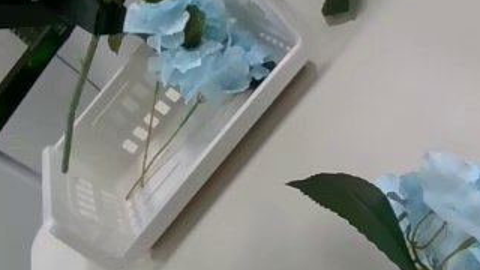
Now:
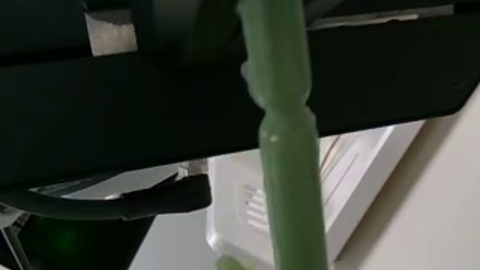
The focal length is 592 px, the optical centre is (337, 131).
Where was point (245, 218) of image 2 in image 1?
[77, 208]
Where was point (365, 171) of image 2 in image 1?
[184, 180]
